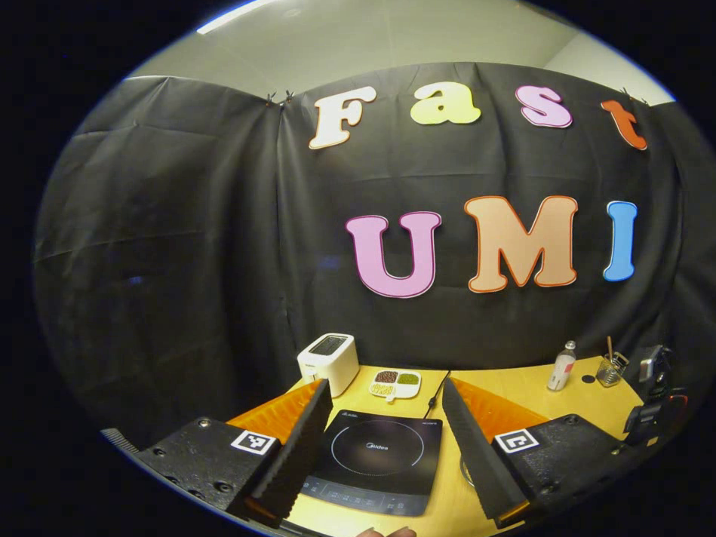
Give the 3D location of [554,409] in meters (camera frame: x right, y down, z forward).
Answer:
(0.506, 0.435, 0.369)

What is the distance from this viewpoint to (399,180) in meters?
0.67

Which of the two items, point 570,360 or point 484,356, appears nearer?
point 570,360

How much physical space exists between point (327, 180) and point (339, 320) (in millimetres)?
571

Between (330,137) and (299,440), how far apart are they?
0.95 m

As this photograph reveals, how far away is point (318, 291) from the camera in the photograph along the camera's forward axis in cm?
87.5

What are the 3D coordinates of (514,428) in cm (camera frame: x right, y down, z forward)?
(6.7, 8.2, 6.7)

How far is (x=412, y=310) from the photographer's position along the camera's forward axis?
73.3 centimetres

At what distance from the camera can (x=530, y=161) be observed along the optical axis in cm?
48.7

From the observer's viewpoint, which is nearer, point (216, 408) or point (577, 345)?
point (577, 345)

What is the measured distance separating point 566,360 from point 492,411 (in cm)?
61.1

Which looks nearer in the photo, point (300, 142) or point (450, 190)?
point (450, 190)

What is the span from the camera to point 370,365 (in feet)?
2.85

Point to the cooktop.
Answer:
(375, 461)

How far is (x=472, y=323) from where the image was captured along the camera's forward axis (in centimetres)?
66.5

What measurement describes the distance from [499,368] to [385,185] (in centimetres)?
80.1

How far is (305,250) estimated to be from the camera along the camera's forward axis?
864 millimetres

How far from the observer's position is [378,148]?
0.69 meters
